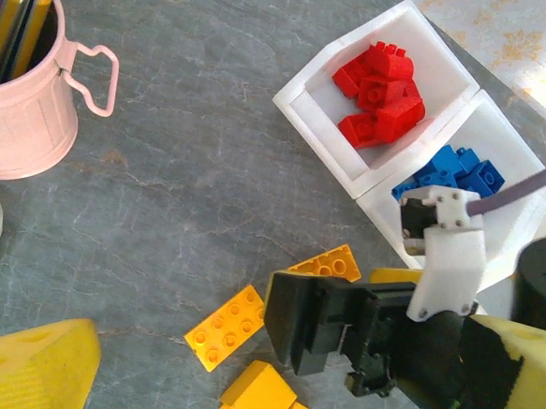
Operator: please estimate depth for the studded yellow plate at (225, 328)
Measure in centimetres. Roughly is fine.
Robot: 28
Operator: Which is further off, point (117, 294) or point (369, 336)?
Robot: point (117, 294)
Operator: Need depth of the yellow block at (258, 396) from the camera. Measure in centimetres. Roughly is fine.
Robot: 25
Operator: In the actual world, the studded yellow plate at (225, 328) is how far from the yellow block at (258, 396) in centimetres? Roughly is fine.
Robot: 5
Operator: What depth would a depth sensor at the camera report for point (278, 138) in centimetres? Roughly is fine.
Robot: 36
